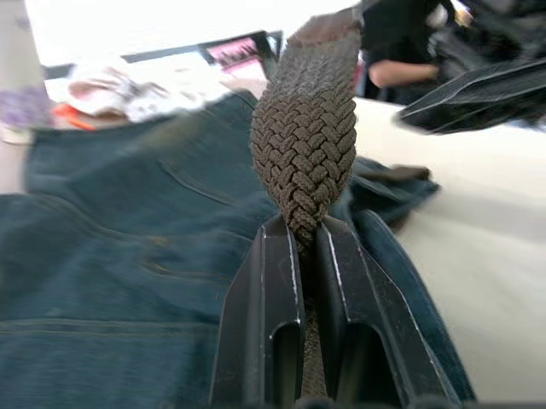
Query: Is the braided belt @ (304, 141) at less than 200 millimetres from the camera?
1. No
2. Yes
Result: 2
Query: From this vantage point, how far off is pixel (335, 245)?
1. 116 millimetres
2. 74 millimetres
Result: 2
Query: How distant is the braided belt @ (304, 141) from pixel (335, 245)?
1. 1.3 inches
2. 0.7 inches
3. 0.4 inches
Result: 1
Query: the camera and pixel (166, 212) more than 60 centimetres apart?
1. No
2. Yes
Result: 1
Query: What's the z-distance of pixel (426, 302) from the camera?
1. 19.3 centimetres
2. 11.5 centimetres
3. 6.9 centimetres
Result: 1
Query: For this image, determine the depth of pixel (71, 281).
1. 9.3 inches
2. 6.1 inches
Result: 1
